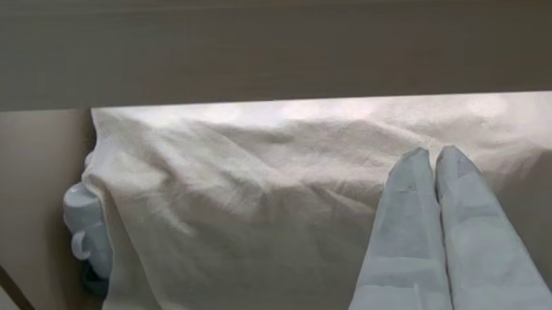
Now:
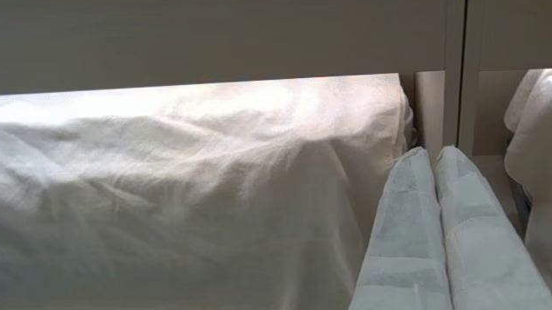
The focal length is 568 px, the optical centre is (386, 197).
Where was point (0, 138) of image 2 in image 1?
[212, 140]
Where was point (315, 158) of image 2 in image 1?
out of view
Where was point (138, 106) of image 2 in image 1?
[351, 110]
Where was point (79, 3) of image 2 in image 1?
[452, 8]
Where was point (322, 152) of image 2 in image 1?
out of view
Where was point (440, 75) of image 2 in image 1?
out of view
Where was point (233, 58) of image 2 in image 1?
out of view
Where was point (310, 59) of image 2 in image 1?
out of view
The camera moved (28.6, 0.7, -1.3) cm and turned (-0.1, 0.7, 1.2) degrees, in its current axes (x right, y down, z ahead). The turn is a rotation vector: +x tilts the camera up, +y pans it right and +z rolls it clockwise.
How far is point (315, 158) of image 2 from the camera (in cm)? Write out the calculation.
Same point in image 1: out of view, so can't triangulate
Estimated depth: about 71.9 cm
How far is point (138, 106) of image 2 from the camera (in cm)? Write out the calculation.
Same point in image 1: (351, 110)
Lens distortion: small
With the camera's turn undone = (351, 110) rotated by (0.1, -0.7, -1.2) degrees = (342, 110)
Shift in x = 342 - 138 = 204 px
Pixels from centre = 342 - 386 = -44 px
Depth = (focal length * move right - pixels from centre * move ahead) / shift = (568 * 28.6 - (-44) * (-1.3)) / 204 = (16244.8 - 57.2) / 204 = 16187.6 / 204 = 79.4 cm
